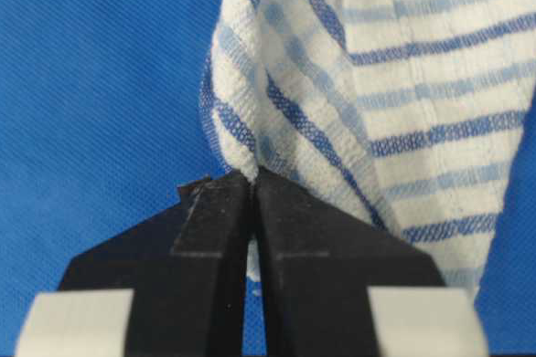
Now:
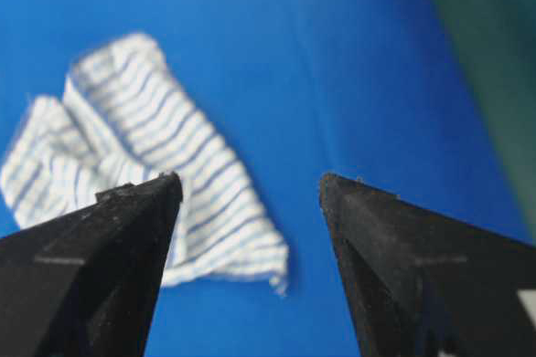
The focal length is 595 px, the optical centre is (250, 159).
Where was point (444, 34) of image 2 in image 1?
out of view
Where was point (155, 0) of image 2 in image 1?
out of view
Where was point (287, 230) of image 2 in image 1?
out of view
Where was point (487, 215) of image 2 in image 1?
out of view
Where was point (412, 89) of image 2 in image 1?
out of view
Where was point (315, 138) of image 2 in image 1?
out of view
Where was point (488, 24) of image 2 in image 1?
out of view
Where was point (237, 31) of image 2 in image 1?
out of view
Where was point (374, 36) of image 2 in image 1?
out of view
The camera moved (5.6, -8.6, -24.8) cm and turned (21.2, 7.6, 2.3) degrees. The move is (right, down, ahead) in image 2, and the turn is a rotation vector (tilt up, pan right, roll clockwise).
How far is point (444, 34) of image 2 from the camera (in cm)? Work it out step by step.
Match in image 1: out of view, so can't triangulate
Depth by eye ≈ 52.8 cm
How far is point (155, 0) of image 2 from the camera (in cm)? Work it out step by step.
Match in image 1: out of view, so can't triangulate
Depth by eye ≈ 49.8 cm
